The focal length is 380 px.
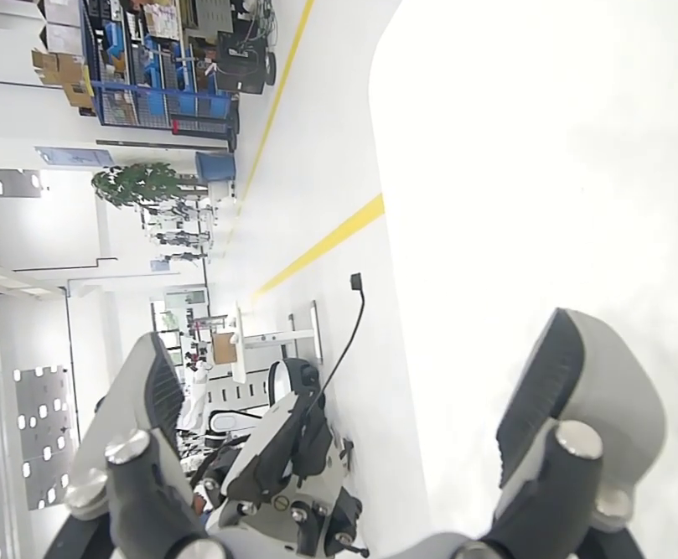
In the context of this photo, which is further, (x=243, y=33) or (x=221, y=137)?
(x=221, y=137)

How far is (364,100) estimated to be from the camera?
191.6 cm

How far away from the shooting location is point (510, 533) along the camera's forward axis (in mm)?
57

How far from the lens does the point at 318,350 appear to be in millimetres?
2799

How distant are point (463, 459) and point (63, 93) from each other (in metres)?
5.701

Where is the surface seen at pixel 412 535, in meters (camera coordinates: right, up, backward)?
(0.362, -1.260, -1.727)

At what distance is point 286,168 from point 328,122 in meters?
0.991

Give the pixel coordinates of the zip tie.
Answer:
(355, 282)

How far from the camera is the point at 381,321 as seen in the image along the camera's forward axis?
6.251 ft

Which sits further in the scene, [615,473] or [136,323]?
[136,323]

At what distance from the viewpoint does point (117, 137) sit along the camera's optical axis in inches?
183.05

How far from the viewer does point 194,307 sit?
605.1cm

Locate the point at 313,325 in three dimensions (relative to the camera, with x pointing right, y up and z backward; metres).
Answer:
(-0.198, -0.368, -2.876)

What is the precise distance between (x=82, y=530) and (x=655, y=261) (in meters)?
0.256

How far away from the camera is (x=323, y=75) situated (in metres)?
2.377

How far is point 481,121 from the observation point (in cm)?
30.7

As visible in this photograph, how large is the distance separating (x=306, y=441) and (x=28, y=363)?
24.467 feet

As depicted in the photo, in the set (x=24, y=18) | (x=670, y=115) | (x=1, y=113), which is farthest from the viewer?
(x=24, y=18)
